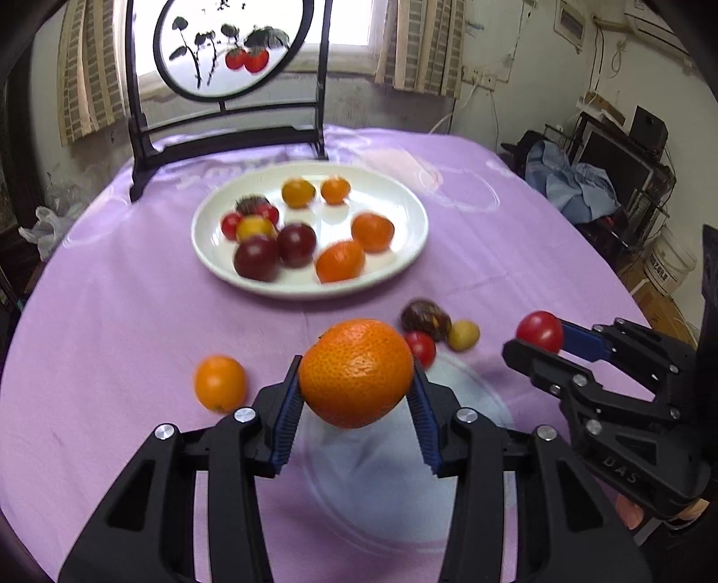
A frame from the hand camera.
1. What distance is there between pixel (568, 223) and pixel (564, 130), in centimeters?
110.8 cm
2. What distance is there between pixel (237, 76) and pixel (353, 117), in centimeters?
76.7 cm
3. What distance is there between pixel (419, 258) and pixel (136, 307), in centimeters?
29.6 cm
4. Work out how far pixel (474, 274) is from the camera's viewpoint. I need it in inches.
11.1 in
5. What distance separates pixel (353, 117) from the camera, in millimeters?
949 mm
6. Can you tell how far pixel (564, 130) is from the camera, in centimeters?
92.2 cm
